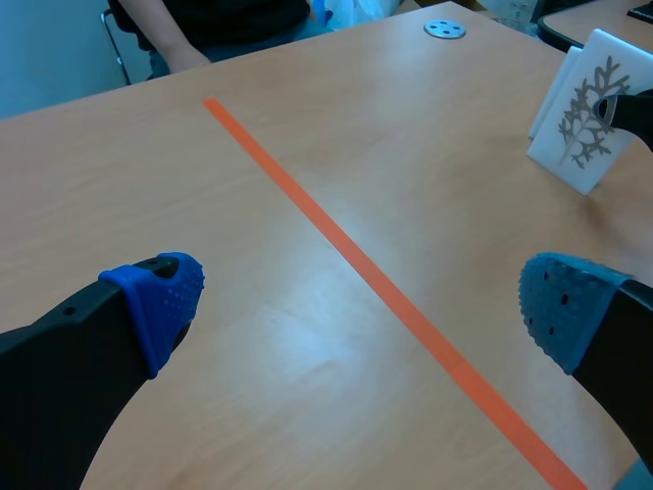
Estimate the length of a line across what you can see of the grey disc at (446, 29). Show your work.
Actual span ≈ 7.8 cm
Edge pixels: (424, 29), (465, 29)
Apparent span = 465 - 424 = 41 px
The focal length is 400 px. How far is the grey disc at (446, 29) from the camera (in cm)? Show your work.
Distance = focal length × actual span / apparent span = 400 × 7.8 / 41 = 76.1 cm
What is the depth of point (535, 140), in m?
0.492
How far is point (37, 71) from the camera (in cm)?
87.3
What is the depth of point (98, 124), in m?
0.514
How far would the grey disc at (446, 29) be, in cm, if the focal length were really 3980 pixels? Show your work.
Distance = focal length × actual span / apparent span = 3980 × 7.8 / 41 = 757.2 cm
